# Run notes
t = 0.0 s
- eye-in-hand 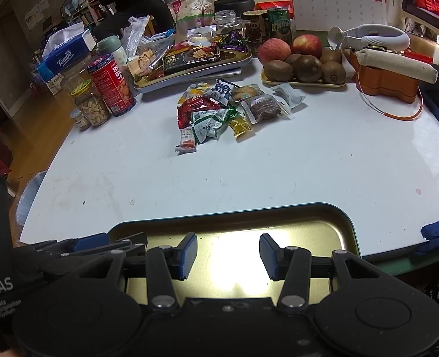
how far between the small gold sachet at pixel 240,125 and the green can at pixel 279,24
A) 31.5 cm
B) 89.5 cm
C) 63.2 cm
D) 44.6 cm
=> A
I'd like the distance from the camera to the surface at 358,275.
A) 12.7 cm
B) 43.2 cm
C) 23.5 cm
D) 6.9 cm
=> D
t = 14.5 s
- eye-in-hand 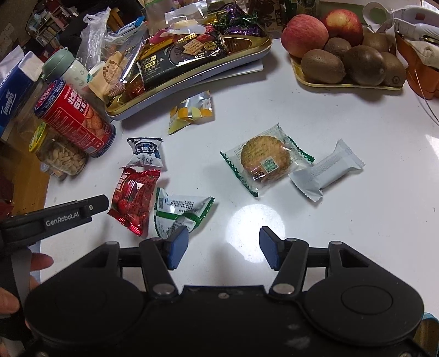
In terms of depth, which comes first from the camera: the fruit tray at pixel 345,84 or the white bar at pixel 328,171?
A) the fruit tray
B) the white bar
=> B
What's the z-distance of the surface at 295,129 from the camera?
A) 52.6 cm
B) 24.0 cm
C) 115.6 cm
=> B
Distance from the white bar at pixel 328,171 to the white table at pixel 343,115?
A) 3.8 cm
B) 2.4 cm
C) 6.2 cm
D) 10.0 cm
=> D
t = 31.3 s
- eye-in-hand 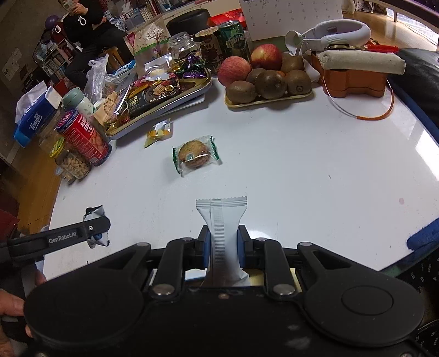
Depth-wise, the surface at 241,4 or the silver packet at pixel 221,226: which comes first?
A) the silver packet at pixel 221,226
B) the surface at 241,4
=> A
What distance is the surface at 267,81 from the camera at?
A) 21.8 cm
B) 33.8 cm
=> B
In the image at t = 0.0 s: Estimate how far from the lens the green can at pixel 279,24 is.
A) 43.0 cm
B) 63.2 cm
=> A
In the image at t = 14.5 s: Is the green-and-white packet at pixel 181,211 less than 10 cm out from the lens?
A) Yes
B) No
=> B
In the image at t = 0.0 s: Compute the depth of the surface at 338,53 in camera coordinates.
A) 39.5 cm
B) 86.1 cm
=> A
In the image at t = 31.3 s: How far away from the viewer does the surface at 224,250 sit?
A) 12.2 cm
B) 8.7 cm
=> A
